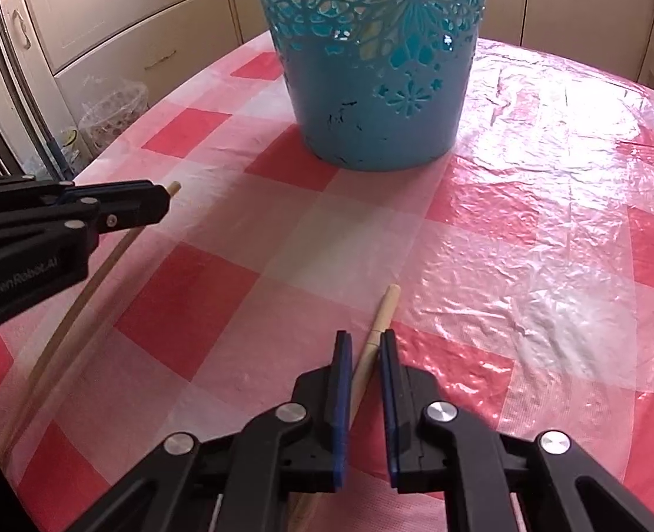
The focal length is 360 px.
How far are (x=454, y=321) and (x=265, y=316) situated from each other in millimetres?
74

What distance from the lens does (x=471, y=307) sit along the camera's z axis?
5.24 inches

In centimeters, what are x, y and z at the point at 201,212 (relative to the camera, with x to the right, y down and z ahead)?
(-6.9, -2.9, 18.8)

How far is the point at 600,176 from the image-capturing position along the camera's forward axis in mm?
166

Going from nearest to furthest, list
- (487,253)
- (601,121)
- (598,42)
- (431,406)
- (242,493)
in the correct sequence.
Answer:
1. (242,493)
2. (431,406)
3. (487,253)
4. (601,121)
5. (598,42)

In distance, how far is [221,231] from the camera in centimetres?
17.7

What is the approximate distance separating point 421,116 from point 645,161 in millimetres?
169

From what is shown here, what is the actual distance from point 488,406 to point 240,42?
1.610 meters

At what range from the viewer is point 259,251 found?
0.165 m

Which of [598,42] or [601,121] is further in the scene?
[598,42]

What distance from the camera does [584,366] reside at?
107 mm

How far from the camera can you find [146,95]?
804 mm

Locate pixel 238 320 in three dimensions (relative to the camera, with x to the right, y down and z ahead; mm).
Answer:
(-36, 22, 144)

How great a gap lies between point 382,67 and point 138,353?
0.531 feet

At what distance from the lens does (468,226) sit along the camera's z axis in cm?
15.8

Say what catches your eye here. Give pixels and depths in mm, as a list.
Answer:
- red-checked tablecloth (574, 237): 144 mm

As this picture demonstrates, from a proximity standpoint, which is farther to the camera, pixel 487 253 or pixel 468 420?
pixel 487 253

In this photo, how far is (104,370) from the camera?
0.444 ft
